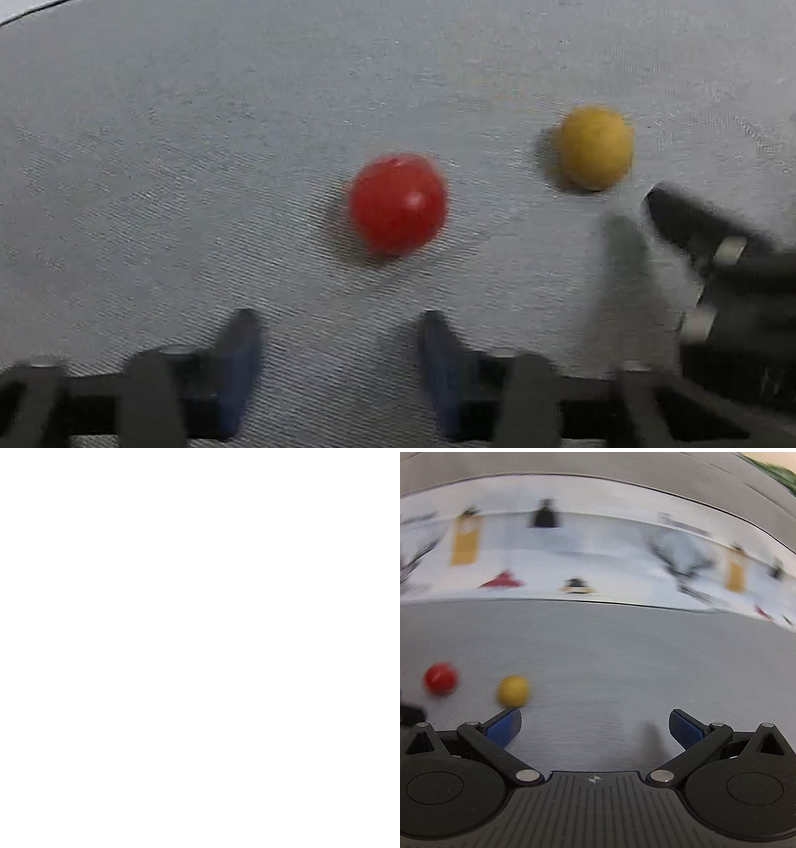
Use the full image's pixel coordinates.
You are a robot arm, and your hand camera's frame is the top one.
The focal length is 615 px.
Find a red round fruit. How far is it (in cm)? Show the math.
Location: (398, 205)
Opposite edges: (351, 225), (445, 181)
Size in pixels = √((445 - 351)² + (225 - 181)²) = 104 px
Physical size ≈ 3.1 cm
Depth = focal length × physical size / size in pixels = 615 × 3.1 / 104 = 18.3 cm
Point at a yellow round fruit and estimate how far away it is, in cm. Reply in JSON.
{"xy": [596, 147], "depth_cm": 19.1}
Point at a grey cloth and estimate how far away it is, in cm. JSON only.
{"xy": [32, 203], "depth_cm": 20.8}
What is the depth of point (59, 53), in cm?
25.9
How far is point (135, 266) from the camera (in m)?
0.191
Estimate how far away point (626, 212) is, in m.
0.195
